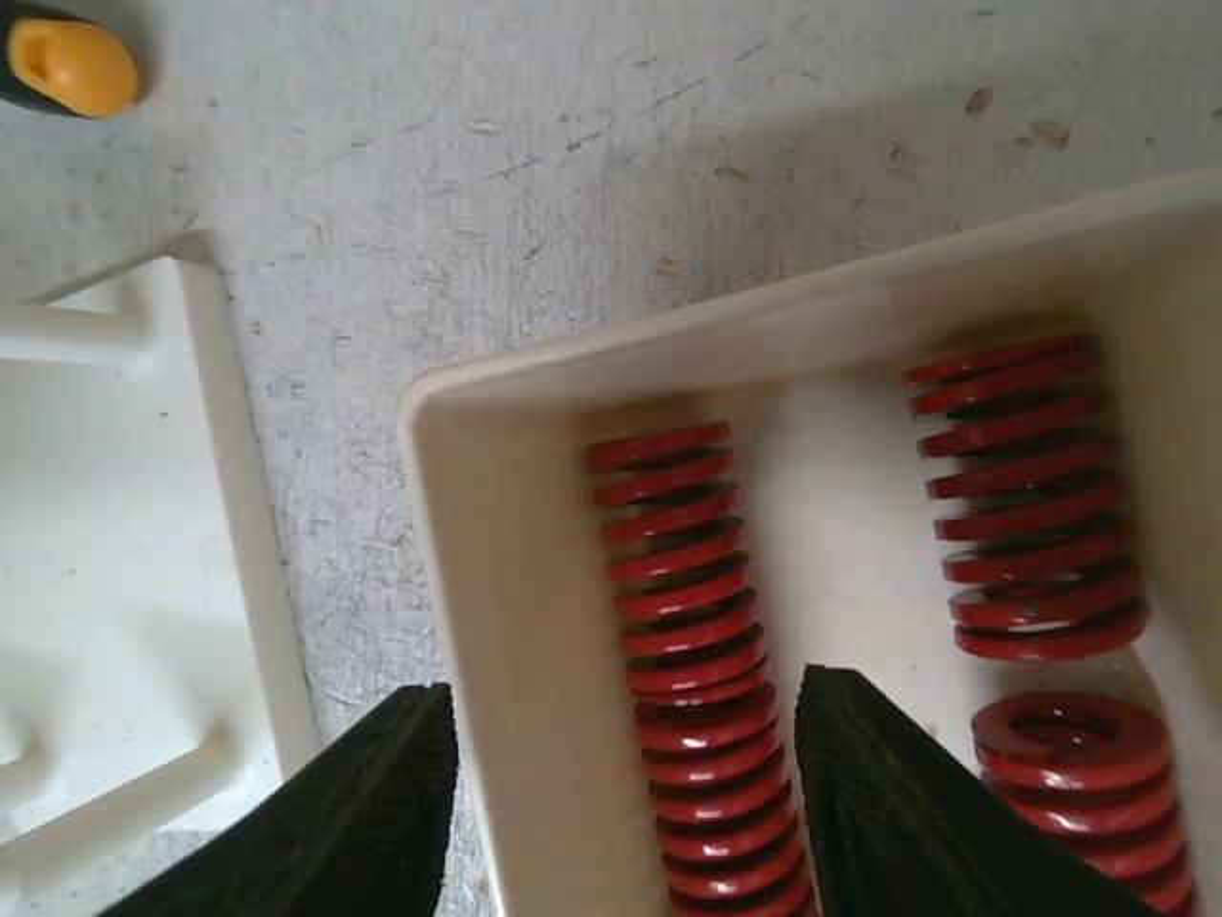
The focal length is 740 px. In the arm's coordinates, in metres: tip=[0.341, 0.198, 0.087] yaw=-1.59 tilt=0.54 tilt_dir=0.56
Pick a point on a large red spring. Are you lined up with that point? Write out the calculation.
Large red spring: at (728, 826)
Spot straight below the gripper: (689, 627)
Gap right in the picture ≈ 0.007 m
Gap up in the picture ≈ -0.038 m
Picture right, in the arm's axes = (cos(yaw), sin(yaw)) = (cos(-1.59), sin(-1.59)) = (-0.019, -1.000)
Picture up, in the arm's axes = (-sin(yaw), cos(yaw)) = (1.000, -0.019)
Move = gap right × picture right + gap up × picture up = 0.007 × (-0.019, -1.000) + (-0.038) × (1.000, -0.019) = (-0.038, -0.006) m
New position = tip + move = (0.341, 0.198) + (-0.038, -0.006) = (0.303, 0.192) m
Length of the move = √((-0.038)² + (-0.006)²) = 0.038 m
Lined up (within 0.02 m)? 0.038 ≥ 0.02, so no
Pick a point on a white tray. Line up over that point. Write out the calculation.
White tray: at (554, 677)
Spot straight below the gripper: (689, 627)
Gap right in the picture ≈ -0.020 m
Gap up in the picture ≈ -0.005 m
Picture right, in the arm's axes = (cos(yaw), sin(yaw)) = (cos(-1.59), sin(-1.59)) = (-0.019, -1.000)
Picture up, in the arm's axes = (-sin(yaw), cos(yaw)) = (1.000, -0.019)
Move = gap right × picture right + gap up × picture up = -0.020 × (-0.019, -1.000) + (-0.005) × (1.000, -0.019) = (-0.005, 0.020) m
New position = tip + move = (0.341, 0.198) + (-0.005, 0.020) = (0.336, 0.218) m
Length of the move = √((-0.005)² + 0.020²) = 0.021 m
Lined up to begin with (within 0.02 m)? 0.021 ≥ 0.02, so no
